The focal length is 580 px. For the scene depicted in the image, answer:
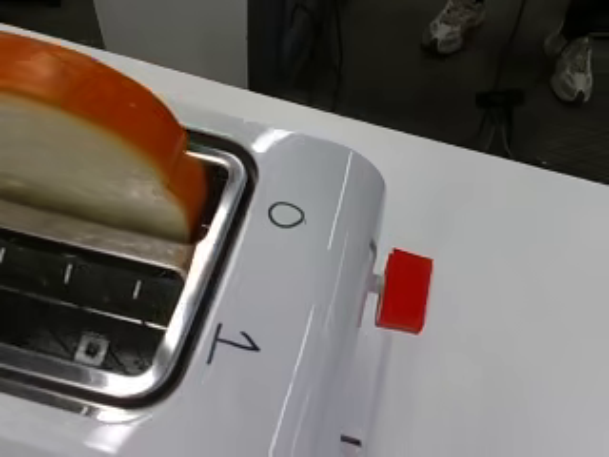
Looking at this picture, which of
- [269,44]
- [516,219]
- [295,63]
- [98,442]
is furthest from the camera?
[295,63]

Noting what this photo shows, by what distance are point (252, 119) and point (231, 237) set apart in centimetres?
35.2

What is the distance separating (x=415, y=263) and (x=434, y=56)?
1711 mm

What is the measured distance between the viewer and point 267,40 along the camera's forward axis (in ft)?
4.337

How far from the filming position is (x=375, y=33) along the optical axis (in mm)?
1862

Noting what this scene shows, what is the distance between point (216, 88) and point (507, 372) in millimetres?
356

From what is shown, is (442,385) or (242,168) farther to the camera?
(442,385)

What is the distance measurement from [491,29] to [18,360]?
1.999m

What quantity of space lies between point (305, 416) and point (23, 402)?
8.1 cm

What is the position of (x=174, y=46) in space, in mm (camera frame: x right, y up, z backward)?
(-314, 429, -1370)

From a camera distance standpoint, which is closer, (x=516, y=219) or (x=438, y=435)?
(x=438, y=435)

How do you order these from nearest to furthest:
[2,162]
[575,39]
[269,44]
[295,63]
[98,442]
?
[98,442] → [2,162] → [269,44] → [295,63] → [575,39]

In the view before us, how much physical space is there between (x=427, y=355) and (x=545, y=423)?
9.2 centimetres

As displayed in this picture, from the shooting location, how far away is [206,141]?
0.731ft

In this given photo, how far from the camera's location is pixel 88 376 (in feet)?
0.567

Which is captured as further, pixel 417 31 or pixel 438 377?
pixel 417 31

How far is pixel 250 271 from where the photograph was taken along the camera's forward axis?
0.634 ft

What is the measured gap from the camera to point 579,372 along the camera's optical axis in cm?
43.4

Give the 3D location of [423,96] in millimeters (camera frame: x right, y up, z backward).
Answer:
(347, 397, -1734)

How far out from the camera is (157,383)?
17.3cm

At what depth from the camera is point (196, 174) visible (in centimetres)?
21.6

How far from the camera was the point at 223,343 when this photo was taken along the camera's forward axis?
18.0 centimetres

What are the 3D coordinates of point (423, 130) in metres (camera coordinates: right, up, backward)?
(0.334, 0.282, -1.664)
